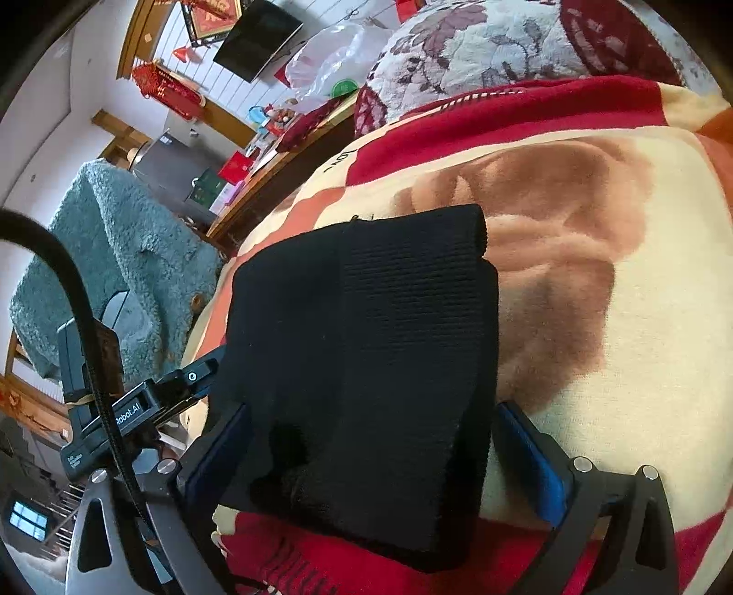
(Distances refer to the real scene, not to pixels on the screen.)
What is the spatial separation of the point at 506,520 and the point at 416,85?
1.460 feet

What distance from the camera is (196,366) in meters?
0.15

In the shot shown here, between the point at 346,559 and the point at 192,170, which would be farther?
the point at 192,170

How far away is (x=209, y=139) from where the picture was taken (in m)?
2.09

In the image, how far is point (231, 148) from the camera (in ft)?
7.30

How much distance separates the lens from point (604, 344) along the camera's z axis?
0.266 feet

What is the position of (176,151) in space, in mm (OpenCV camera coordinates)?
(-1897, -1704, 1905)

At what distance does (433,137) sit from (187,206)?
2.63 metres

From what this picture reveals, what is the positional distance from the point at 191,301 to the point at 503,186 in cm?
50.2

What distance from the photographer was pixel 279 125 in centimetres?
141.1

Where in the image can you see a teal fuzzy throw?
[123, 256]

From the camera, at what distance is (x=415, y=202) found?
0.17 m

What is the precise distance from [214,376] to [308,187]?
0.26 m

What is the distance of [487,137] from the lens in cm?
17.5

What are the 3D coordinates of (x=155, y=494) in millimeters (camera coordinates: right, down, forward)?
(-57, 45, 49)

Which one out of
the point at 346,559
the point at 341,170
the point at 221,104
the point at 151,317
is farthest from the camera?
the point at 221,104

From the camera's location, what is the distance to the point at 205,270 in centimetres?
46.6

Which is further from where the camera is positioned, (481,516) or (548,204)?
(548,204)
